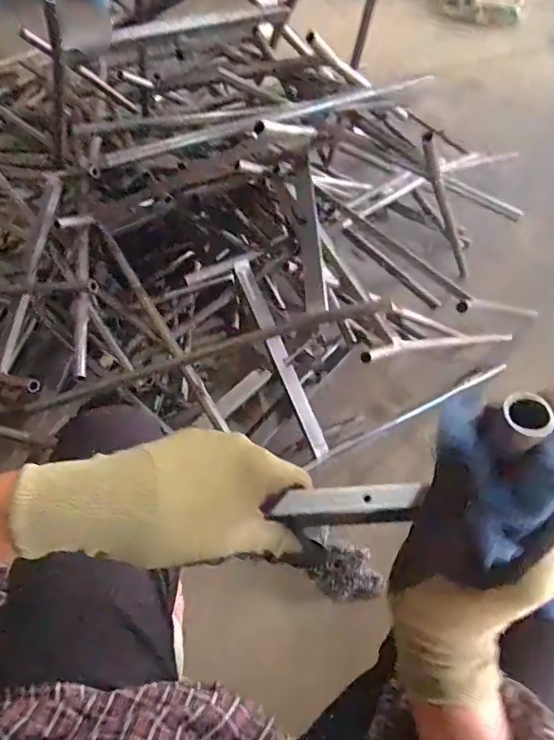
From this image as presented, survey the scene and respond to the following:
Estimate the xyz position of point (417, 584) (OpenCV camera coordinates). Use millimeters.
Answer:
(72, 110, 245)

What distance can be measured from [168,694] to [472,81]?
2.060 metres

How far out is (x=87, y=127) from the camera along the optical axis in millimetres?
930

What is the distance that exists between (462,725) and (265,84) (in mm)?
1113

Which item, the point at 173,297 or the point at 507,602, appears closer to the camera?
the point at 507,602

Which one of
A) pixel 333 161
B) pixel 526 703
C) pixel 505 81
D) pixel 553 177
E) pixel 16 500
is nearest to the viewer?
pixel 16 500

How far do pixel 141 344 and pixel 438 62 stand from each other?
1603 mm

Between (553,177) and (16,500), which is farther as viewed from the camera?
(553,177)

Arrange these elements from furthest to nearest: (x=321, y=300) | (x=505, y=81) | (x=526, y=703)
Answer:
(x=505, y=81) → (x=321, y=300) → (x=526, y=703)

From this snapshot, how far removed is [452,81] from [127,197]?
1334 millimetres

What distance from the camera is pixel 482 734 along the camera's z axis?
0.262 meters

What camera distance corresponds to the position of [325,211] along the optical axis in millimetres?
915

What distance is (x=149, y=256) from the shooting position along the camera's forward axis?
3.467 ft

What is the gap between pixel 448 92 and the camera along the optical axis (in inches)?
66.74

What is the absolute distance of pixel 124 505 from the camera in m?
0.247

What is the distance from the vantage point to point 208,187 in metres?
1.012

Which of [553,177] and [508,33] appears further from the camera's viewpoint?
[508,33]

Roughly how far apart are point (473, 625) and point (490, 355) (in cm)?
98.8

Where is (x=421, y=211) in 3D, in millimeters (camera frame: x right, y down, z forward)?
(381, -417, 1254)

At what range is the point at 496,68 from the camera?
1804 mm

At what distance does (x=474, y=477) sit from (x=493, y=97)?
2.075 meters

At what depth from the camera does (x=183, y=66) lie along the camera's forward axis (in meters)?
1.242

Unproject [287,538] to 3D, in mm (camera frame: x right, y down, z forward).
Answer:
(6, 95, 267)
